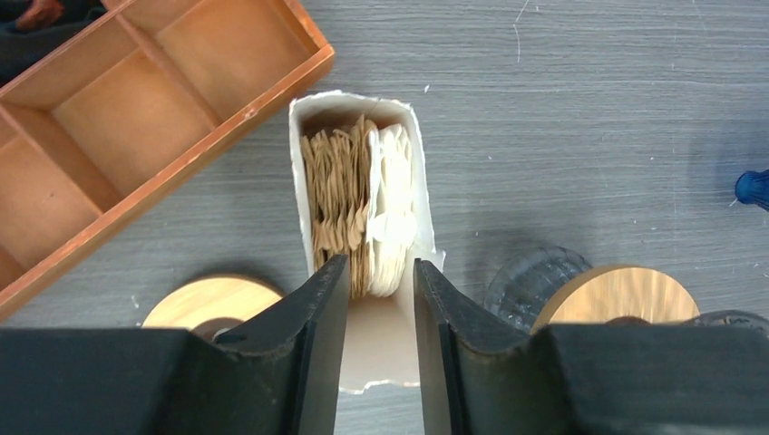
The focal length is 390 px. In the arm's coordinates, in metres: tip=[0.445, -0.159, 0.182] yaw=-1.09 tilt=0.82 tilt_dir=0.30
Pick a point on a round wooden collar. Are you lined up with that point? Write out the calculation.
Round wooden collar: pixel (618, 290)
Spot straight below the gripper: (361, 249)
Error right in the image: about 0.156 m
Error up in the image: about -0.031 m
Image right, in the arm's axes = (cos(yaw), sin(yaw)) = (cos(-1.09), sin(-1.09)) = (0.462, -0.887)
Image up, in the arm's axes = (-sin(yaw), cos(yaw)) = (0.887, 0.462)
Move = error right * image right + error up * image up = 0.156 * (0.462, -0.887) + (-0.031) * (0.887, 0.462) = (0.045, -0.153) m
Target = tip + move = (0.445, -0.159) + (0.045, -0.153) = (0.490, -0.312) m
Length of the move = sqrt(0.045^2 + (-0.153)^2) = 0.159 m
Lined up (within 0.02 m)? 0.159 >= 0.02, so no
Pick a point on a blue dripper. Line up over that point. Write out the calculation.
Blue dripper: pixel (751, 188)
Spot straight below the gripper: (361, 249)
Error right in the image: about 0.373 m
Error up in the image: about 0.032 m
Image right, in the arm's axes = (cos(yaw), sin(yaw)) = (cos(-1.09), sin(-1.09)) = (0.462, -0.887)
Image up, in the arm's axes = (-sin(yaw), cos(yaw)) = (0.887, 0.462)
Move = error right * image right + error up * image up = 0.373 * (0.462, -0.887) + 0.032 * (0.887, 0.462) = (0.201, -0.316) m
Target = tip + move = (0.445, -0.159) + (0.201, -0.316) = (0.646, -0.475) m
Length of the move = sqrt(0.201^2 + (-0.316)^2) = 0.375 m
Lined up to begin with (within 0.02 m)? 0.375 >= 0.02, so no
